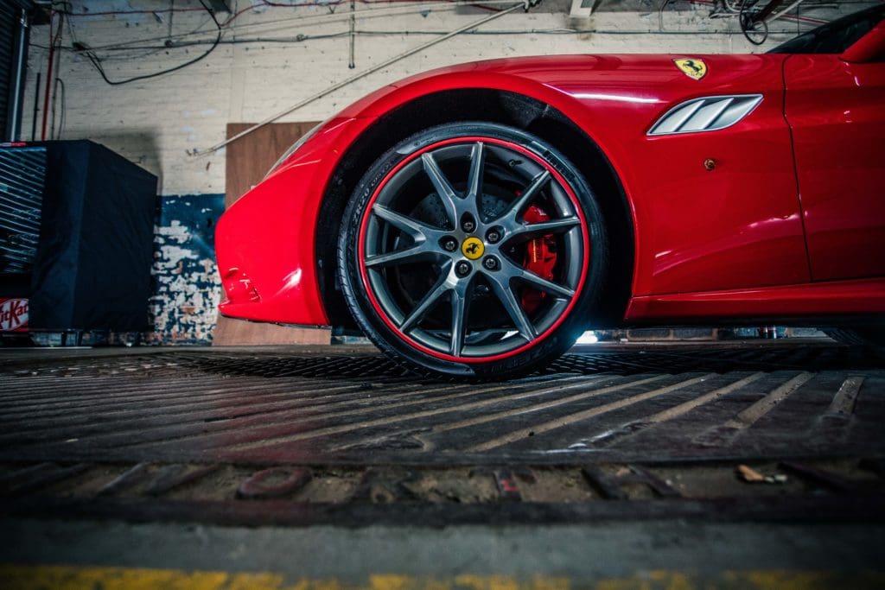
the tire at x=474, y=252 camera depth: 116.5 centimeters.
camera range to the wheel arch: 125.3 centimeters.
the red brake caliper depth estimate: 124.4 centimeters.
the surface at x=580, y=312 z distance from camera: 114.7 centimeters.
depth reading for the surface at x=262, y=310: 126.5 centimeters.
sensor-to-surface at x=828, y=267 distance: 112.4 centimeters.
